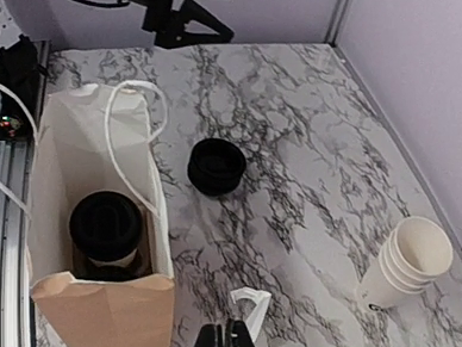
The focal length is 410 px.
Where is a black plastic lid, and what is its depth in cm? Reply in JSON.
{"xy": [105, 222], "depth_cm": 46.0}
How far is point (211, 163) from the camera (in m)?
0.674
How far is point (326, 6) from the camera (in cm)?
101.8
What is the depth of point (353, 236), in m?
0.645
